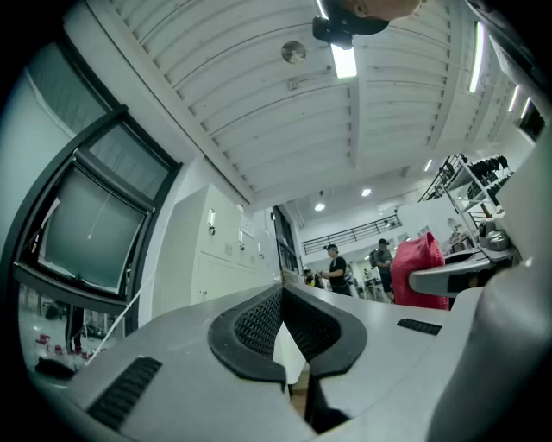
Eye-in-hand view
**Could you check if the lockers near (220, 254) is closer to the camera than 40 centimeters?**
no

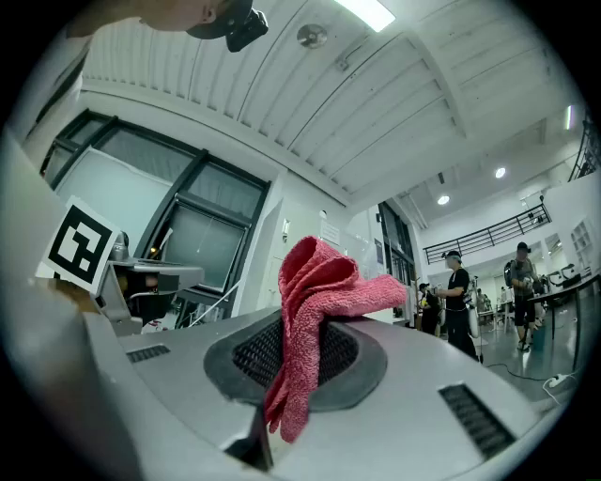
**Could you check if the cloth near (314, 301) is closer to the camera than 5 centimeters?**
no

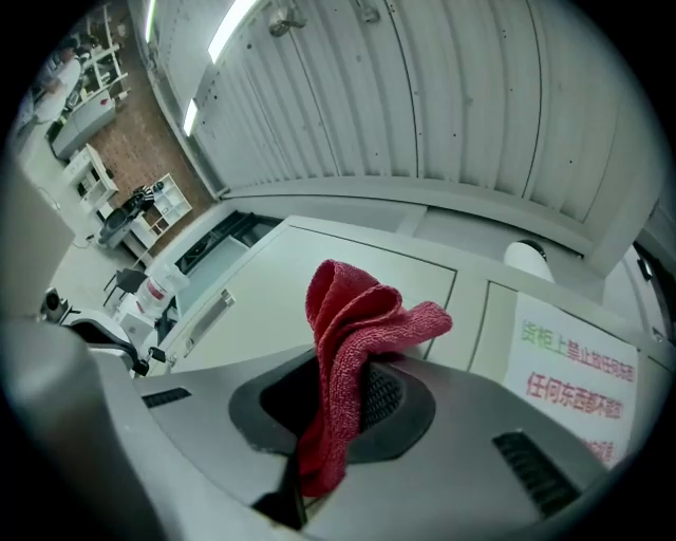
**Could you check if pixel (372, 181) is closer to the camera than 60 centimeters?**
no

